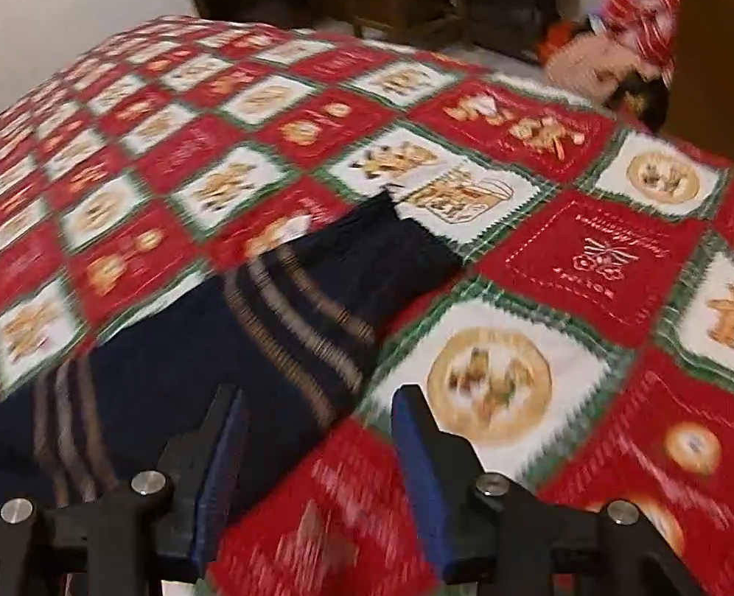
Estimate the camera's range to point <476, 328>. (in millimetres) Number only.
200

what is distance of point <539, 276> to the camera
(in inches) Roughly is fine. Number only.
8

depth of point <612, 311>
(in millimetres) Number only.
184

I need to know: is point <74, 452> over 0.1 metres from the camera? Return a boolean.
true

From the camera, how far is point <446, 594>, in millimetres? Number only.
131

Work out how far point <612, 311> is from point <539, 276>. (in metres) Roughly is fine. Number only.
0.04

